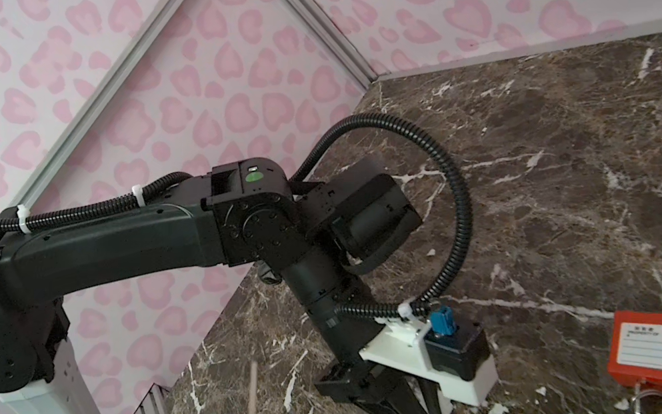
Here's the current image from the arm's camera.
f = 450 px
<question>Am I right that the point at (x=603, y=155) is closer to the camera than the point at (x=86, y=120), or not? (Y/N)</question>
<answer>Y</answer>
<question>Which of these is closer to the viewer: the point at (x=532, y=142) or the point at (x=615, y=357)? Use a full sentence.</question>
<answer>Comparing the point at (x=532, y=142) and the point at (x=615, y=357), the smaller distance from the camera belongs to the point at (x=615, y=357).</answer>
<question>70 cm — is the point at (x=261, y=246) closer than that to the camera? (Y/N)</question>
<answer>Y</answer>
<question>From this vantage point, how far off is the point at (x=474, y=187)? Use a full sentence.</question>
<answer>In camera coordinates, the point at (x=474, y=187) has a depth of 57.5 cm.</answer>
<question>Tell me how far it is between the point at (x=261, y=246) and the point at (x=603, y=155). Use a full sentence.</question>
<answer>The distance from the point at (x=261, y=246) to the point at (x=603, y=155) is 34.8 cm.</answer>
